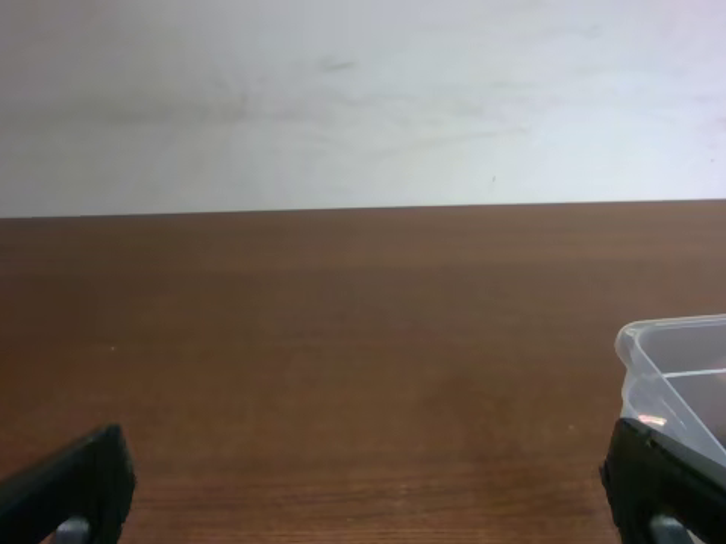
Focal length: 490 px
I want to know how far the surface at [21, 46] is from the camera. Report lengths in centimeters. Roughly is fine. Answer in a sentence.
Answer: It's 53 cm away.
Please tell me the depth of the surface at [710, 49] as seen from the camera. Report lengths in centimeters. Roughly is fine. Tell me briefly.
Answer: Somewhere near 52 cm.
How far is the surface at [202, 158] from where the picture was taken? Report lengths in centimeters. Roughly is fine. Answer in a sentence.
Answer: The camera is 59 cm from the surface at [202, 158].
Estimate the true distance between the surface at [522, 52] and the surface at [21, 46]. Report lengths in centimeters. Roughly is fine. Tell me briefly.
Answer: ~54 cm
